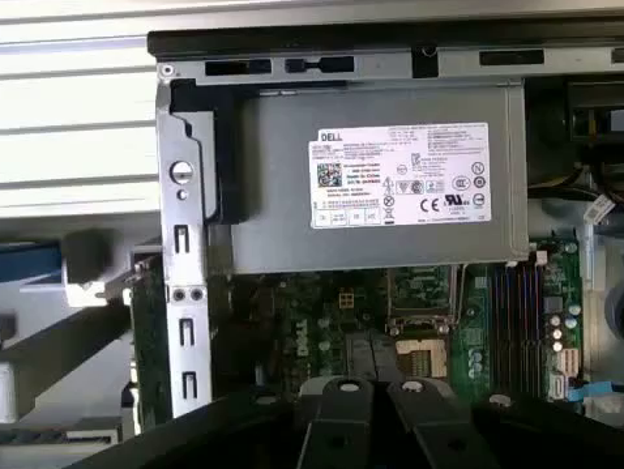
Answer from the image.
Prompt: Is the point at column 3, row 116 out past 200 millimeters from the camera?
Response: Yep

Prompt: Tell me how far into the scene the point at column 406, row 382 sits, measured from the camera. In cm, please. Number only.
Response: 12.9

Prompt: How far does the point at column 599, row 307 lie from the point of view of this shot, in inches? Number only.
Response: 15.0

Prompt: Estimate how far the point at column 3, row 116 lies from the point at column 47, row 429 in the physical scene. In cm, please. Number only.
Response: 23.0

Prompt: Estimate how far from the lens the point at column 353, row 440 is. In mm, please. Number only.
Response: 93

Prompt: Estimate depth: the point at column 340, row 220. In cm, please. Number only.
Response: 22.4

